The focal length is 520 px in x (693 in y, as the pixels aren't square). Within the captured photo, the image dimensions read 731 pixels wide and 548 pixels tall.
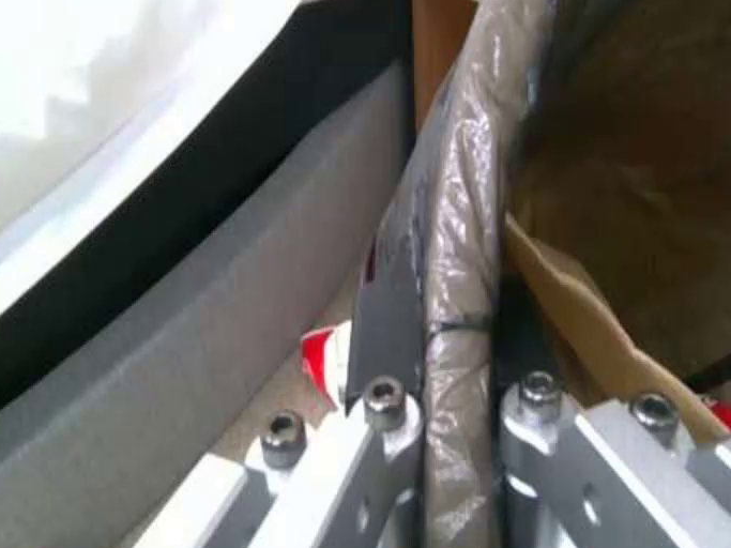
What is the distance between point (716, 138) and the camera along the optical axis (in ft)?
0.69

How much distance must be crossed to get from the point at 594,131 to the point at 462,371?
136mm

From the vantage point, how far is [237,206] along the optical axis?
63.0 centimetres

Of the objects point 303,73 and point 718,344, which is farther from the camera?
point 303,73

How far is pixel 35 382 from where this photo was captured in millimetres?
516

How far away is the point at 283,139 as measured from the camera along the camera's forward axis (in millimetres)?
648

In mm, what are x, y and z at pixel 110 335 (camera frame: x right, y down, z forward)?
(-262, 47, 552)

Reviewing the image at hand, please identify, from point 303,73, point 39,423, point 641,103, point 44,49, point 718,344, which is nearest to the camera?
point 641,103

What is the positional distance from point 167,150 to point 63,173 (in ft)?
0.26

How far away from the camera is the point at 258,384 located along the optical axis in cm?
72.0

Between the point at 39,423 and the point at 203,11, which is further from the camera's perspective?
the point at 39,423

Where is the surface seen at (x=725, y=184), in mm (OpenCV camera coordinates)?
(156, -29, 220)

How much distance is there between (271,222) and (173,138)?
0.684ft

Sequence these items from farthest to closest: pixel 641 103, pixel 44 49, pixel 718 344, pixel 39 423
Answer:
pixel 39 423, pixel 44 49, pixel 718 344, pixel 641 103

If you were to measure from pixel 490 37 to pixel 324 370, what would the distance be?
0.60 metres

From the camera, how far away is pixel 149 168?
0.45 metres

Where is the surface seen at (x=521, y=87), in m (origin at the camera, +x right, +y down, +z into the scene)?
(0.035, -0.031, 0.114)

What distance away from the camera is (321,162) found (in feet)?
2.26

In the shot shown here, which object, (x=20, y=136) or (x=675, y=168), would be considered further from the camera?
(x=20, y=136)

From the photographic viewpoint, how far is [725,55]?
187 mm

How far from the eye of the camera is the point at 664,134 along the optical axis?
0.21m

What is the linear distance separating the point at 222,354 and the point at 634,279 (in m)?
0.52

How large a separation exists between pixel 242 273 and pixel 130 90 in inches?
9.57
